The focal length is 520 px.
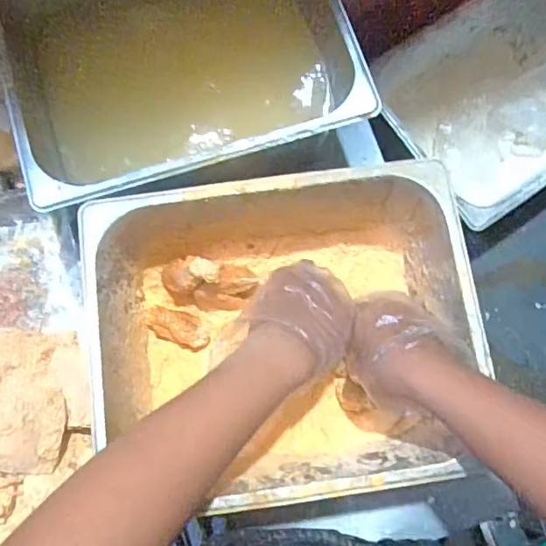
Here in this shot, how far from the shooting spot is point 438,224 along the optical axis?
17.93 inches

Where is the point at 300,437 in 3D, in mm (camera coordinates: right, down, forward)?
(28, 166, 524)

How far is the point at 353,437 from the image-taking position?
512 mm

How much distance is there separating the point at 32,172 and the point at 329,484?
1.188 ft

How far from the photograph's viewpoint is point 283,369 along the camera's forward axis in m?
0.406

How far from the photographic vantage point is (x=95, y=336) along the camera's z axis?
430 millimetres

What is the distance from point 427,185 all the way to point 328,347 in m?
0.165

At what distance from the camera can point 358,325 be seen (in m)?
0.479

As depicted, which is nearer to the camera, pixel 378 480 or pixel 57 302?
pixel 378 480

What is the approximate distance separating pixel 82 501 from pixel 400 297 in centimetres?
31.7

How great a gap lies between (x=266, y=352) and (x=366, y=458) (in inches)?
5.31

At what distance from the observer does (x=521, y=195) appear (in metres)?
0.666

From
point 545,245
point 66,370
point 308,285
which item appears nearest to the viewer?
point 308,285

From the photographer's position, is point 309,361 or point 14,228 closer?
point 309,361

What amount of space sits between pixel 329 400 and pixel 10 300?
1.212 ft

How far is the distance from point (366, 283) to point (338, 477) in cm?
22.7

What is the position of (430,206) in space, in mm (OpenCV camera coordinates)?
(138, -58, 458)

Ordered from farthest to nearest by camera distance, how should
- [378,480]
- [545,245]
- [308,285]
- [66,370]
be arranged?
[545,245] > [66,370] > [308,285] > [378,480]

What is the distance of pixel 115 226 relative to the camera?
45.6 centimetres

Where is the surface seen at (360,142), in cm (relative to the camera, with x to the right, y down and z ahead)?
(10.3, -15.5, 61.6)

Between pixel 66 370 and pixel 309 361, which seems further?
pixel 66 370

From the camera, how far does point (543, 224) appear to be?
0.813 metres

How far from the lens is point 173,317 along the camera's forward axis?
1.806 feet
